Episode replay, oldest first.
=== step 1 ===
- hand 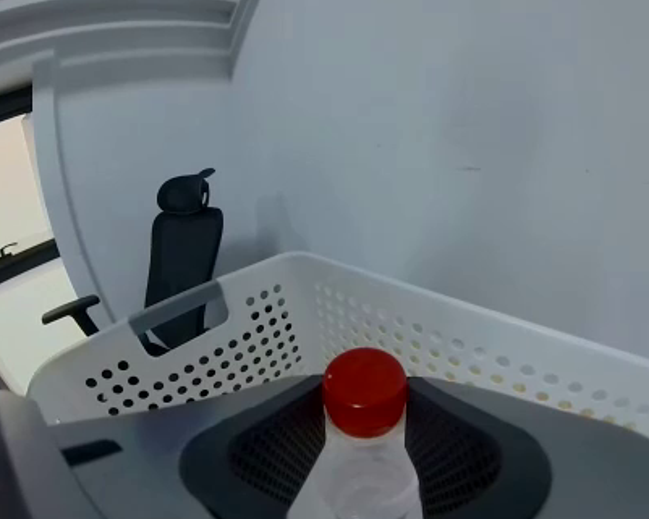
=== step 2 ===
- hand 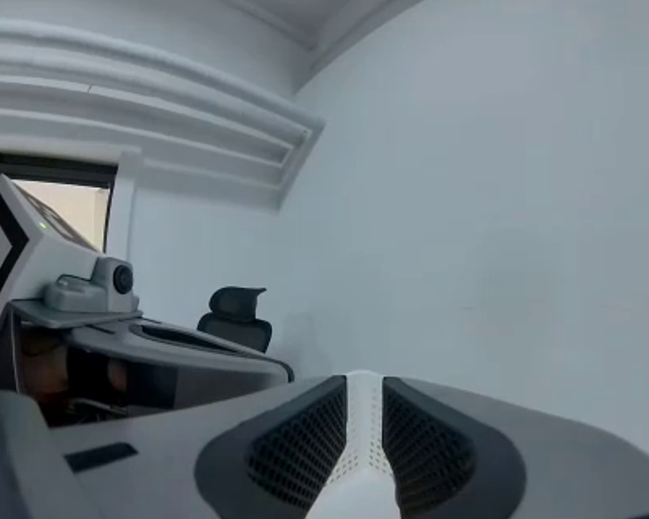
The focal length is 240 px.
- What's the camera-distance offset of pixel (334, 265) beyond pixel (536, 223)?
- 70.1 centimetres.
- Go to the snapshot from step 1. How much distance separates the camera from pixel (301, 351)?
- 27.3 centimetres.
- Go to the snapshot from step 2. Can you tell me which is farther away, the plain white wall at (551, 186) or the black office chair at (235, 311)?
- The black office chair.
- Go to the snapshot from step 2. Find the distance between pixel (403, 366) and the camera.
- 89.2 centimetres.
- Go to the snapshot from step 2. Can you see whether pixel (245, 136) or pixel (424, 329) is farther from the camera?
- Pixel (245, 136).
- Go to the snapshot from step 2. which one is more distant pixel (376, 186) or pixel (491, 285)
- Pixel (376, 186).
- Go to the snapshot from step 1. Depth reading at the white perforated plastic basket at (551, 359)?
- 9.8 centimetres.
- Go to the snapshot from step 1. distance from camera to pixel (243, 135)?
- 125.8 centimetres.
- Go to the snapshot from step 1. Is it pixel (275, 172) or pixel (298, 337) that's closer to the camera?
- Pixel (298, 337).
